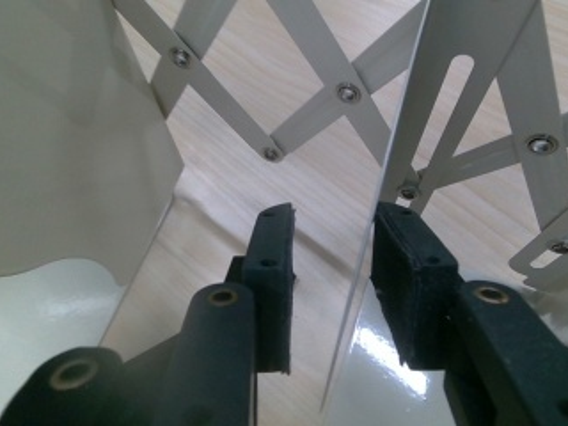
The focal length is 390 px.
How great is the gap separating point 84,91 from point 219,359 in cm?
12.9

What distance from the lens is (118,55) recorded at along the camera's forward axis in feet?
0.514

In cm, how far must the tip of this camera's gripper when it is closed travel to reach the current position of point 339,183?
13.0

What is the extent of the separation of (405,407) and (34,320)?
0.193 meters

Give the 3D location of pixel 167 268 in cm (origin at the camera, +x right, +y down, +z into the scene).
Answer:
(-6.4, 3.1, 21.7)

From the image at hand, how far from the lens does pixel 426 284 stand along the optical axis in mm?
74

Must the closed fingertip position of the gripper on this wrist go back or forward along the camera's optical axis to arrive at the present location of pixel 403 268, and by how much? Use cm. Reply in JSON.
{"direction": "back", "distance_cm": 3.3}

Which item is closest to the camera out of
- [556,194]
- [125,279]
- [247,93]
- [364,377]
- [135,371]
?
[135,371]

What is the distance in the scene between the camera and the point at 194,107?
27.5cm

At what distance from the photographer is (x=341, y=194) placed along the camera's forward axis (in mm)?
234

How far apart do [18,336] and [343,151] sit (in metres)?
0.209

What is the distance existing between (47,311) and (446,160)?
0.693 feet

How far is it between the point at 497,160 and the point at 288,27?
0.292ft

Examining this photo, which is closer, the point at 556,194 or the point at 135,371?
the point at 135,371

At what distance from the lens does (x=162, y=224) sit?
0.755ft

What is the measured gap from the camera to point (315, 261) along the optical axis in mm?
214

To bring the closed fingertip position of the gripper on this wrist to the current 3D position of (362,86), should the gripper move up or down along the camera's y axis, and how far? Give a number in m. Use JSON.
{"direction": "up", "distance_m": 0.051}

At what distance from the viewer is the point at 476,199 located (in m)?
0.227

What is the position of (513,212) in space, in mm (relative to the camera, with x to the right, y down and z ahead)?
(136, -1, 222)

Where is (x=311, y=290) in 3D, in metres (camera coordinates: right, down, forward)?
(0.015, 0.041, 0.206)

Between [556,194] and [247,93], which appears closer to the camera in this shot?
[556,194]

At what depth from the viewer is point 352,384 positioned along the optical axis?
183mm

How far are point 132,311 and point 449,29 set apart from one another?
0.629ft

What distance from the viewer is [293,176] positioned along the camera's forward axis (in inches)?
9.53

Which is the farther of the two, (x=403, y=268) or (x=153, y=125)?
(x=153, y=125)

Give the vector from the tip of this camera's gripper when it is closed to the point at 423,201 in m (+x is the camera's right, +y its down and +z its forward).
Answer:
(0.049, -0.012, 0.061)

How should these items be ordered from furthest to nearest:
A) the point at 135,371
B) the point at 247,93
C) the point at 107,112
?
the point at 247,93, the point at 107,112, the point at 135,371
